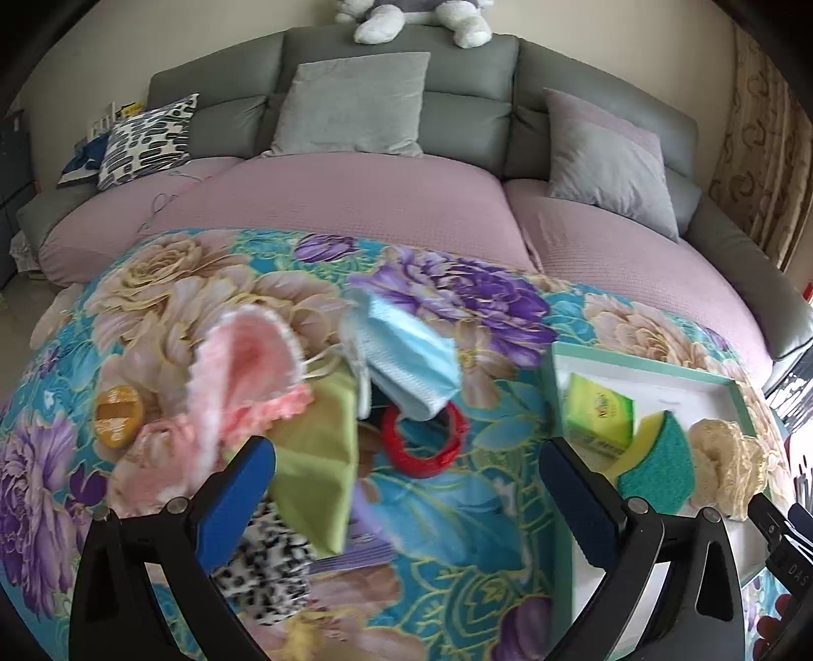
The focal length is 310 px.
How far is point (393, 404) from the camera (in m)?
0.20
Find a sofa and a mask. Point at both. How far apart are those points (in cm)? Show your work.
Sofa: pixel (470, 127), depth ≈ 69.5 cm
Mask: pixel (407, 351), depth ≈ 18.3 cm
Offset across the image ≈ 64.7 cm
Depth offset = 69.5 - 18.3 = 51.2 cm
Total distance = √(offset across the image² + depth offset²) = √(64.7² + 51.2²) = 82.5 cm
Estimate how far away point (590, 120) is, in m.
0.54
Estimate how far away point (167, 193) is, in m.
0.53
